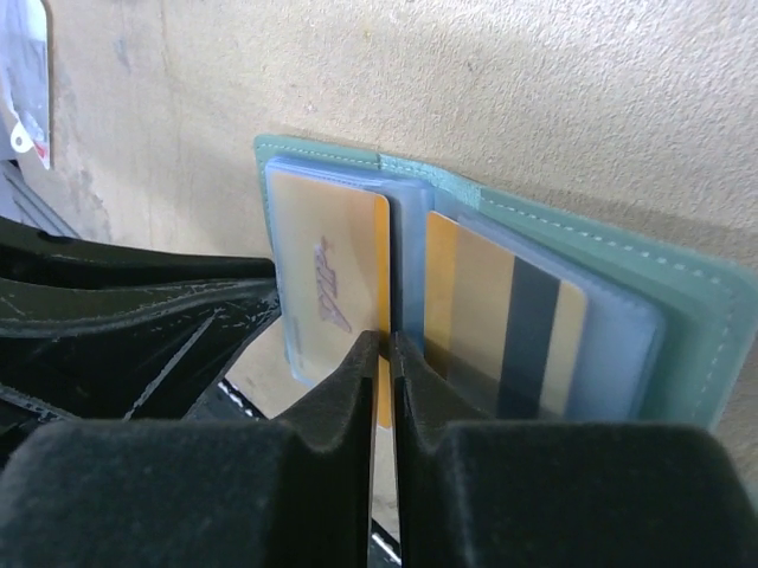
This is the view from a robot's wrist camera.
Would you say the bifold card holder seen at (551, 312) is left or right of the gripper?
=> right
